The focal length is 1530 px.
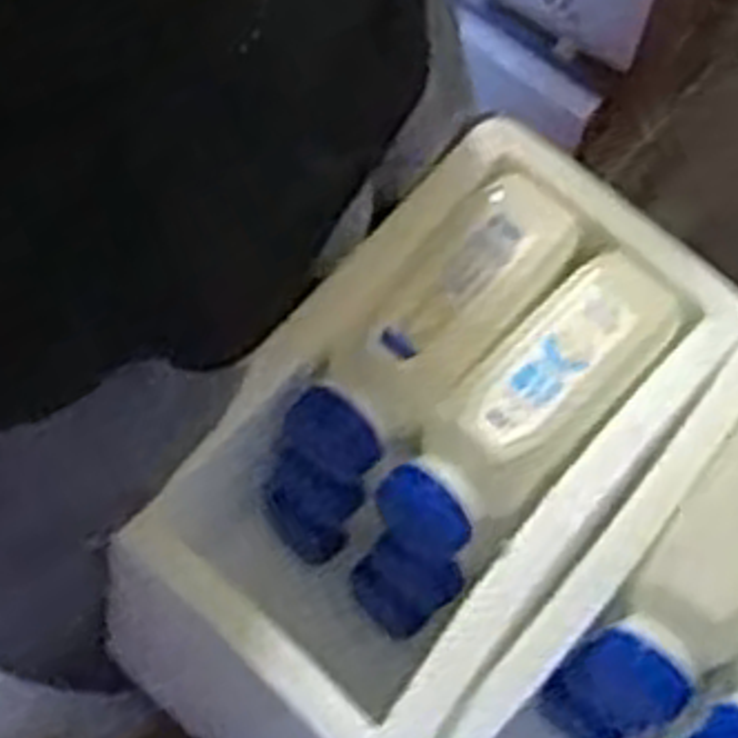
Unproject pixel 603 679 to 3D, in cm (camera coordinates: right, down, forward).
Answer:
(9.2, 12.1, 60.9)

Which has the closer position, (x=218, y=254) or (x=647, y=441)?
(x=218, y=254)

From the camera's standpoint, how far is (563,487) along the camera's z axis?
1.990 ft

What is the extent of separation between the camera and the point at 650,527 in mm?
602

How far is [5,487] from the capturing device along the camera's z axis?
480 millimetres

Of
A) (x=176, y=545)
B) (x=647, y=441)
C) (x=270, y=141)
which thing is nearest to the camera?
(x=270, y=141)

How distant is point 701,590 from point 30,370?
0.28m

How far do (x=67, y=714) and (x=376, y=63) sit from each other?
0.69 m

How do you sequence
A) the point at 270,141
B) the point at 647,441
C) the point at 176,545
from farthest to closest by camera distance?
the point at 647,441 → the point at 176,545 → the point at 270,141

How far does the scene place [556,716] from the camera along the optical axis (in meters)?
0.69

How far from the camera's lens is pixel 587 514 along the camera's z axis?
60.1 centimetres

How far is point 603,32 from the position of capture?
3.241ft

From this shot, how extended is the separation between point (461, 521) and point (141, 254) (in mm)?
216

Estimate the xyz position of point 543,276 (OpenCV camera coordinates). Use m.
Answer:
(0.072, -0.039, 0.631)

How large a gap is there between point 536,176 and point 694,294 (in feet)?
0.27

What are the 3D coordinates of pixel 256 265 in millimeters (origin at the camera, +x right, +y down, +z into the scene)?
(-34, -31, 461)

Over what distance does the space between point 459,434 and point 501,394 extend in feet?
0.08

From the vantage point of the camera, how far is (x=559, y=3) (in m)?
1.00

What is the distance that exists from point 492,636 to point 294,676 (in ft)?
0.26

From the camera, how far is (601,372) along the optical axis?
0.63 meters

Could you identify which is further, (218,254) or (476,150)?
(476,150)

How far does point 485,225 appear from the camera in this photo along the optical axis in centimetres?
63.7
